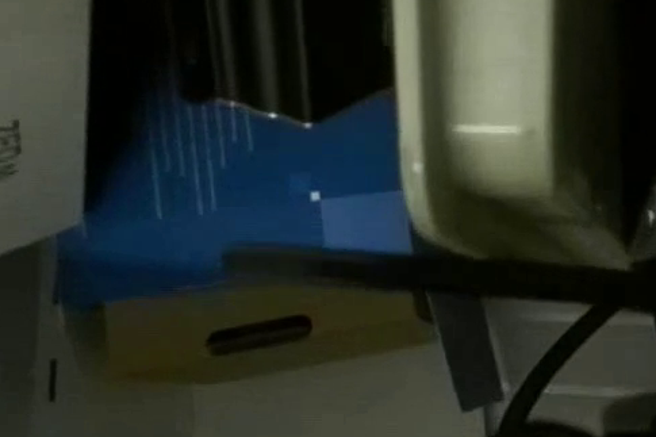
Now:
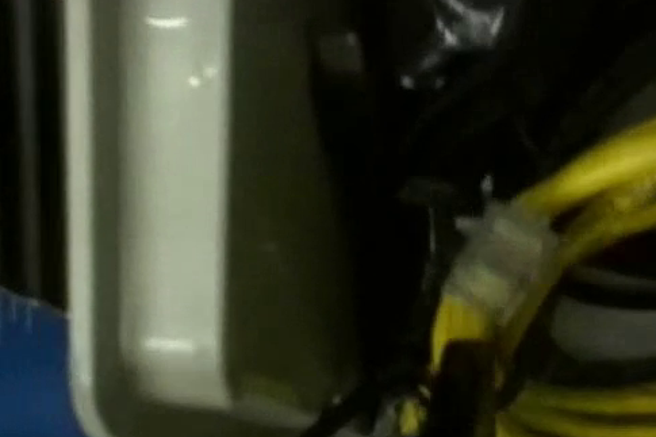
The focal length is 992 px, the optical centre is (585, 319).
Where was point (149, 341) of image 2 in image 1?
[471, 127]
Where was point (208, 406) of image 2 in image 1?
[529, 194]
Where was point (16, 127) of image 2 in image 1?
out of view
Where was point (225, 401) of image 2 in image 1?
[549, 188]
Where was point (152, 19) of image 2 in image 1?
out of view
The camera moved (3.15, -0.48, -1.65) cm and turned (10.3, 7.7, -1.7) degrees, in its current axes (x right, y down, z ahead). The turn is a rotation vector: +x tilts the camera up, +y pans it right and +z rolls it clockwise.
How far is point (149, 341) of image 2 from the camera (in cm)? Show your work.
In image 1: (471, 127)
Lens distortion: small
With the camera's turn undone = (471, 127) rotated by (-10.3, -7.7, 1.7) degrees = (339, 300)
Parallax in x = 339 - 149 = 190 px
Pixels from centre = 339 - 585 = -246 px
Depth = (focal length · move right - pixels from centre · move ahead) / parallax = (992 · 3.15 - (-246) · (-1.65)) / 190 = (3124.8 - 405.9) / 190 = 2718.9 / 190 = 14.3 cm
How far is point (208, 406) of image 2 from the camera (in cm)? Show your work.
In image 1: (529, 194)
Lens distortion: small
With the camera's turn undone = (529, 194) rotated by (-10.3, -7.7, 1.7) degrees = (395, 369)
Parallax in x = 395 - 208 = 187 px
Pixels from centre = 395 - 585 = -190 px
Depth = (focal length · move right - pixels from centre · move ahead) / parallax = (992 · 3.15 - (-190) · (-1.65)) / 187 = (3124.8 - 313.5) / 187 = 2811.3 / 187 = 15.0 cm
